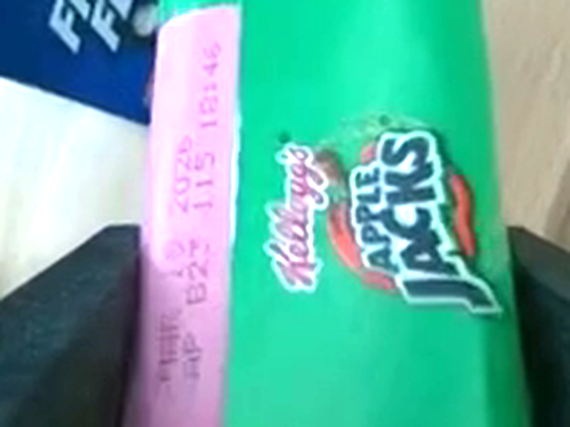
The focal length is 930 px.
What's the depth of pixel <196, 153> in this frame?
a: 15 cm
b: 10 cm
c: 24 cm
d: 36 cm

b

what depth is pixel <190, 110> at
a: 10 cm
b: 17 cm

a

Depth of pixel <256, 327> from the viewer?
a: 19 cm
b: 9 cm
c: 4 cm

b

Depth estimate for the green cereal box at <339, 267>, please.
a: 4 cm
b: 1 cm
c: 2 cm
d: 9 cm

d

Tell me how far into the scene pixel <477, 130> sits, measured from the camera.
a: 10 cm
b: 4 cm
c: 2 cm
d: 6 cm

a

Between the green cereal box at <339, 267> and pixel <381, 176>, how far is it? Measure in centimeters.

1 cm

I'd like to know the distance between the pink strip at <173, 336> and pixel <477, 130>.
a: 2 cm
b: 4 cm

b

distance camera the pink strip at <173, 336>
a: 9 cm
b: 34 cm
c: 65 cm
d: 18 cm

a

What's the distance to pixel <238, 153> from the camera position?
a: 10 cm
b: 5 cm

a

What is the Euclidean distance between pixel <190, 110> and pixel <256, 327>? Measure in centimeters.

3 cm

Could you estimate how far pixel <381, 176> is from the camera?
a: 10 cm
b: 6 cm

a

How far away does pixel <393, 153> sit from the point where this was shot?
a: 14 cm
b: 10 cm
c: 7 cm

b

